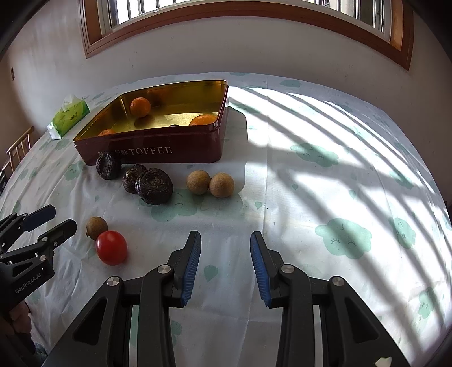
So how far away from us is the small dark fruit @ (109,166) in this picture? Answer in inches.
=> About 7.1 in
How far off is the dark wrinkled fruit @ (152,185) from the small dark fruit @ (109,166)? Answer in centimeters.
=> About 8.2 cm
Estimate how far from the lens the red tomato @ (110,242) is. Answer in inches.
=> About 4.6 in
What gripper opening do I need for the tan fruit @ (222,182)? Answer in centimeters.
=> About 2.3 cm
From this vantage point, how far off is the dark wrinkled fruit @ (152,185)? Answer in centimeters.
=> About 15.7 cm
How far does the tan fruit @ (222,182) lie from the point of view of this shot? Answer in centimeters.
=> About 15.9 cm
